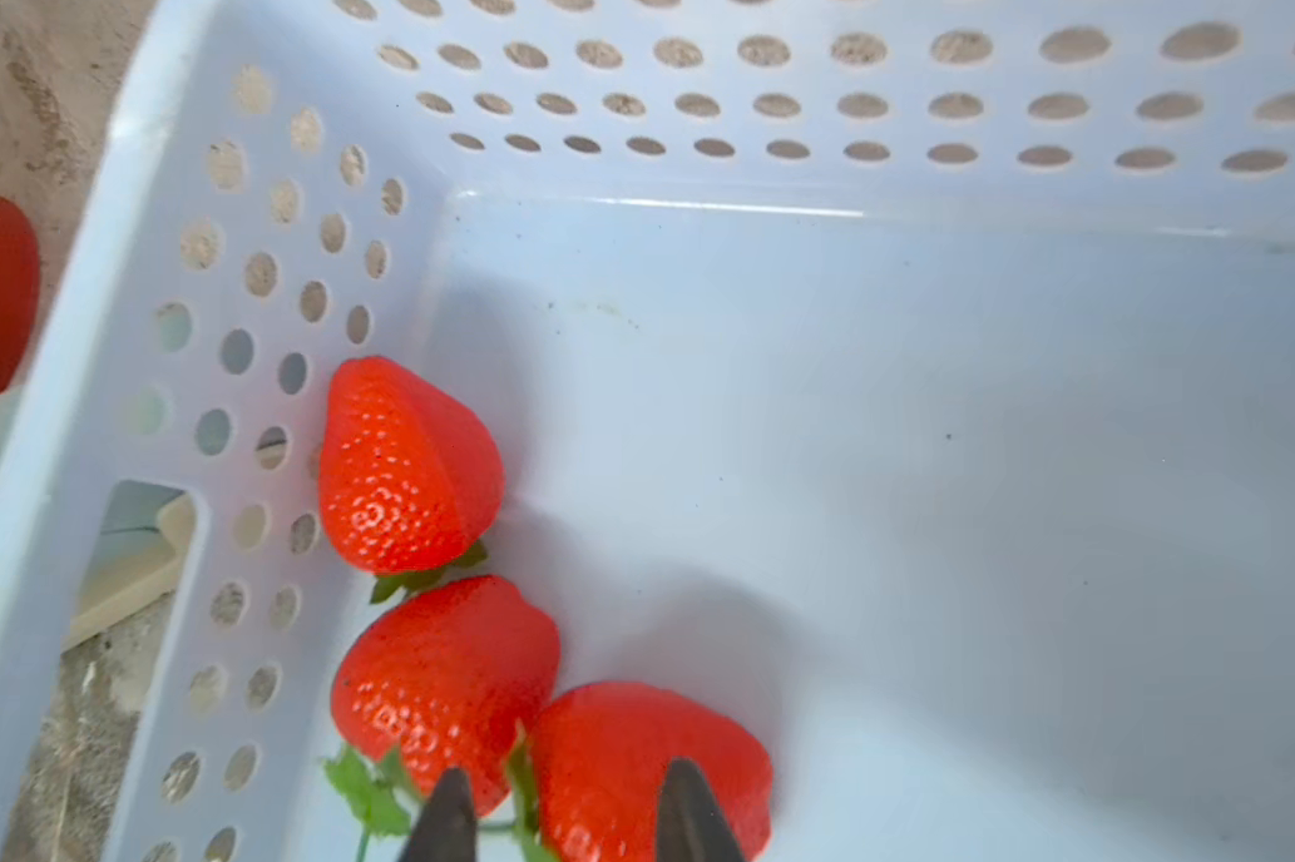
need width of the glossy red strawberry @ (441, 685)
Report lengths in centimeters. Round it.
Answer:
4 centimetres
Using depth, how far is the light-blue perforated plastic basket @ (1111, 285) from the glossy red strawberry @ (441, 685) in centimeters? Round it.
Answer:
14 centimetres
